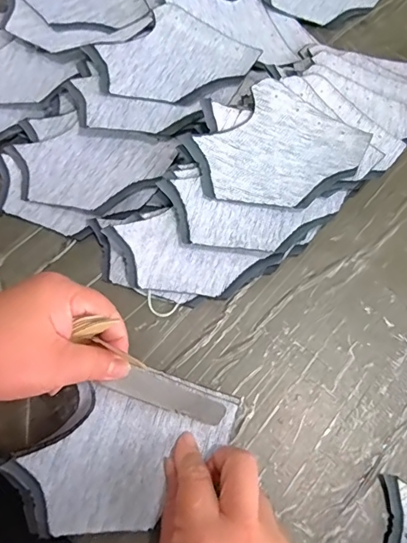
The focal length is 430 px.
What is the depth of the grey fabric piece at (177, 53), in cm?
38.1
